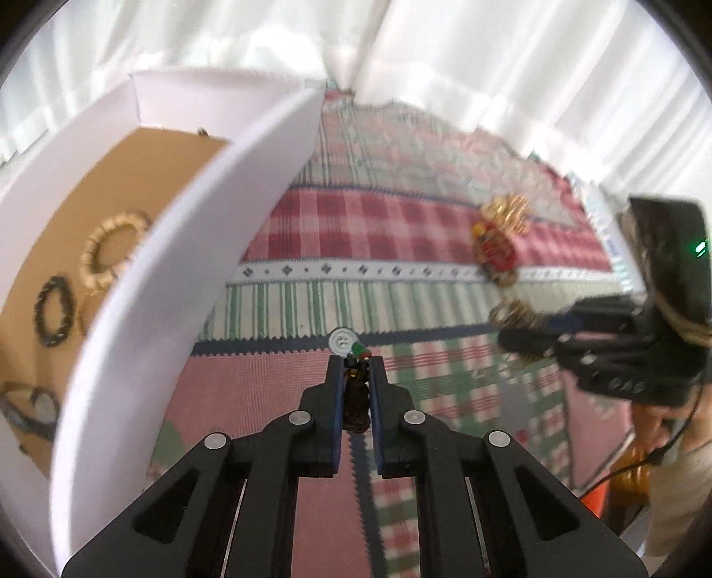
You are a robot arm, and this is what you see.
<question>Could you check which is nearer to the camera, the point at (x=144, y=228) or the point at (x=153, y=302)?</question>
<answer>Pretty sure it's the point at (x=153, y=302).</answer>
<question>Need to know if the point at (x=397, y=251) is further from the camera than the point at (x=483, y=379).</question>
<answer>Yes.</answer>
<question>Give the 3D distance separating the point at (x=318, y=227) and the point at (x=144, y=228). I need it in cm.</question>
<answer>Straight line: 17 cm.</answer>
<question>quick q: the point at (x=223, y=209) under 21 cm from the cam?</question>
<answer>Yes.</answer>
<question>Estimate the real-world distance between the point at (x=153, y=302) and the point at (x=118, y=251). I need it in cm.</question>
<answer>roughly 15 cm</answer>
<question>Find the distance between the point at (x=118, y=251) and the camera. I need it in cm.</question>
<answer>The point at (x=118, y=251) sits about 19 cm away.</answer>
